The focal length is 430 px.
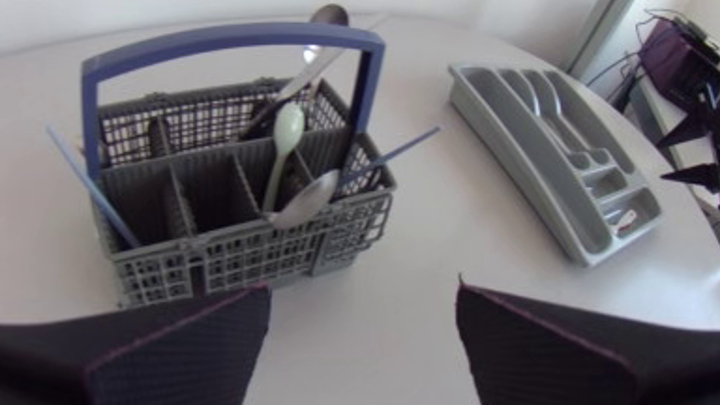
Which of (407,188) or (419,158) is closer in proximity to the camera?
(407,188)

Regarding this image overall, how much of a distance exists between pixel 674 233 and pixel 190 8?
3.038 ft

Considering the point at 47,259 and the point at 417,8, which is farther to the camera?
the point at 417,8

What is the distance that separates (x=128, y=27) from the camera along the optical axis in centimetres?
56.9

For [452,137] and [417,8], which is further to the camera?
[417,8]

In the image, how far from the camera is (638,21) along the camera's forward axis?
116.2 cm

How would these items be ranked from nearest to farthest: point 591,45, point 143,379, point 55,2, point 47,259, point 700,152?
point 143,379
point 47,259
point 55,2
point 591,45
point 700,152

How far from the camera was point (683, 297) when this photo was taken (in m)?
0.52

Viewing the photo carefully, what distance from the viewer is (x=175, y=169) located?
11.54 inches

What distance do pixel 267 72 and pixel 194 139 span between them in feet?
0.78

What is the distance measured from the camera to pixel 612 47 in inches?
47.39

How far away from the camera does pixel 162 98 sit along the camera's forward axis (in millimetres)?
322

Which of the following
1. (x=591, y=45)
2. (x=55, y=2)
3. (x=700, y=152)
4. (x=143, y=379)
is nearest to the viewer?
(x=143, y=379)

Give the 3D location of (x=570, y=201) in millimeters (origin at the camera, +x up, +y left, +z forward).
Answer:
(-1, -298, 551)

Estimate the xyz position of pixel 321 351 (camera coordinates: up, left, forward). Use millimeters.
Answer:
(-128, 33, 348)

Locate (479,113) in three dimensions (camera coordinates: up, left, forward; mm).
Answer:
(127, -171, 585)

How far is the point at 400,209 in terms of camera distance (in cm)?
47.7

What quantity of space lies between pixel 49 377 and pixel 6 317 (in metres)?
0.37

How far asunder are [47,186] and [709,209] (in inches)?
47.90

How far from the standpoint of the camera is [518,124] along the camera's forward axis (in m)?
0.61

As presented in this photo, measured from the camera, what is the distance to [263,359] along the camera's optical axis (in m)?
0.33

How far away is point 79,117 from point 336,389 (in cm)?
42.4

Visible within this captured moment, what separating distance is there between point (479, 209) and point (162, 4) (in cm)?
56.7
